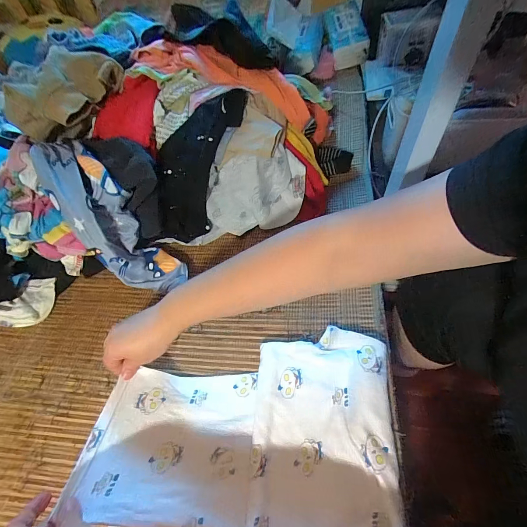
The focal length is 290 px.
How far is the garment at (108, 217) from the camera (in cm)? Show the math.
Edges: (41, 143), (165, 292)
True size ≈ 30.6 cm
Apparent size = √((165 − 41)² + (292 − 143)²) = 194 px
Depth = focal length × true size ÷ apparent size = 290 × 30.6 ÷ 194 = 45.7 cm
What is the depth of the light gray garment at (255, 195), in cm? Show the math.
Edges: (210, 192), (304, 192)
True size ≈ 16.2 cm
Apparent size = 304 − 210 = 94 px
Depth = focal length × true size ÷ apparent size = 290 × 16.2 ÷ 94 = 50.0 cm
